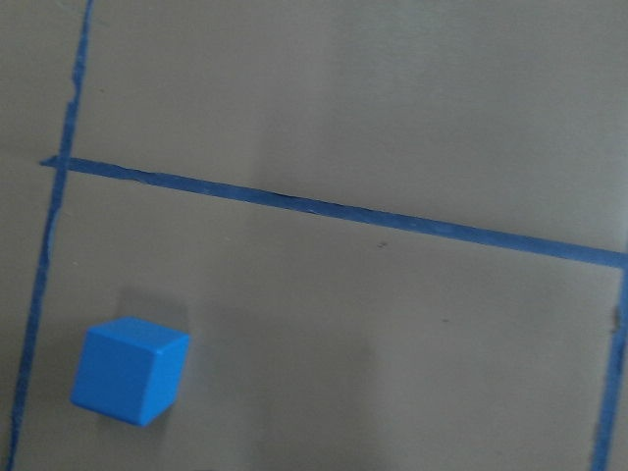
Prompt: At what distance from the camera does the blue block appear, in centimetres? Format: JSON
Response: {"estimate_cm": 26.8}

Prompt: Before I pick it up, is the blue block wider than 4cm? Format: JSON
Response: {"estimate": true}

